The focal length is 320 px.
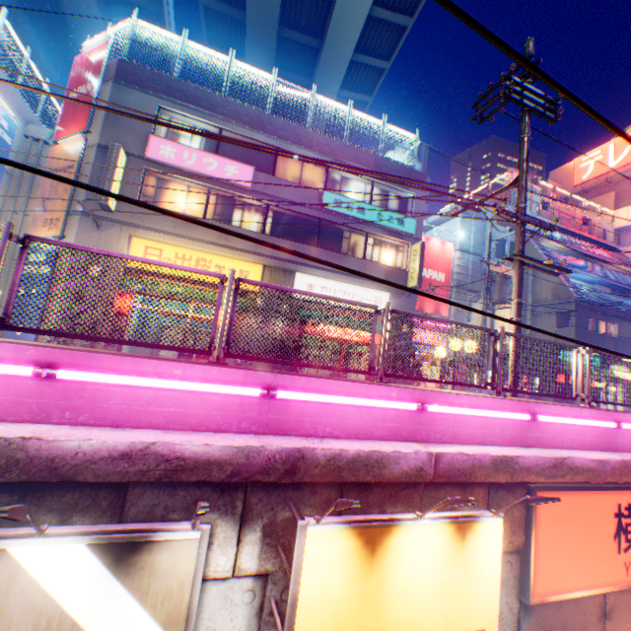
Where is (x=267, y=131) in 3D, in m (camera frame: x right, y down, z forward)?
(-2.36, -9.07, 15.56)

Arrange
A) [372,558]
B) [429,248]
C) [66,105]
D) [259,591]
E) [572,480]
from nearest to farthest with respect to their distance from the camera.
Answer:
1. [372,558]
2. [259,591]
3. [572,480]
4. [66,105]
5. [429,248]

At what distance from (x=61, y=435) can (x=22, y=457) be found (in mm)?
313

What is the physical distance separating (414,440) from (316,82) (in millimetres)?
29176

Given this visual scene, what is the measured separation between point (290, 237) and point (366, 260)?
421 cm

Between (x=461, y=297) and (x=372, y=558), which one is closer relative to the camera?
(x=372, y=558)

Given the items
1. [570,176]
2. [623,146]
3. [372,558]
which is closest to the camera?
[372,558]

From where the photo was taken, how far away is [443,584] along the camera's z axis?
11.8ft

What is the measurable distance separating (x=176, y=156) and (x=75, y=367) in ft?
44.0

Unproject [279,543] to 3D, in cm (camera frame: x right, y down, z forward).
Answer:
(-42, 264, 364)

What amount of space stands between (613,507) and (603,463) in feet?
2.71

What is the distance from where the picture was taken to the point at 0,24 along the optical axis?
48.0 feet

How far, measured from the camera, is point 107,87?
1359cm

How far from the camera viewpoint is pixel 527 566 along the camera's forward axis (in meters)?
4.72

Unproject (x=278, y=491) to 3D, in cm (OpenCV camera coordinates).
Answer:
(-43, 206, 369)

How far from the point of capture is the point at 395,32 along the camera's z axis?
2255 cm

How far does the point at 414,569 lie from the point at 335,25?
28.0 m

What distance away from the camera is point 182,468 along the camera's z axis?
3.22 metres

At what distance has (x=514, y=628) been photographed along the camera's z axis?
4734 millimetres

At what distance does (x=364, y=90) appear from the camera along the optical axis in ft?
90.7

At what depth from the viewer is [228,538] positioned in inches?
136

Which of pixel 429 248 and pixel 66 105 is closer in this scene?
pixel 66 105

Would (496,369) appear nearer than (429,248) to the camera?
Yes
